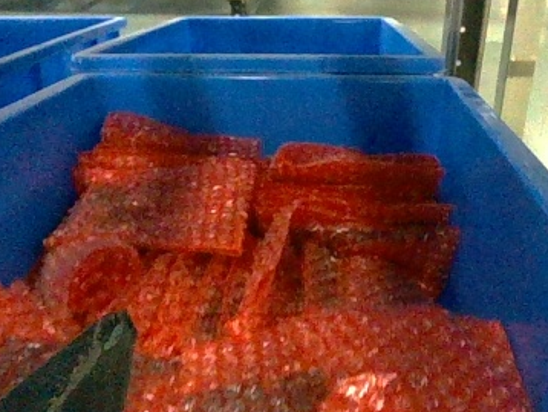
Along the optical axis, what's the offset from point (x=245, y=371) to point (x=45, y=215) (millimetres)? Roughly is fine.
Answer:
approximately 185 millimetres
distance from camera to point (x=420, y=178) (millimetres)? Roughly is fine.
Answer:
approximately 472 millimetres
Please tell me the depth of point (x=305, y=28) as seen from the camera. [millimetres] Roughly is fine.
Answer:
approximately 996 millimetres
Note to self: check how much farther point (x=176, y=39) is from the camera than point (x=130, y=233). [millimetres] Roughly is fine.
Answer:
approximately 495 millimetres
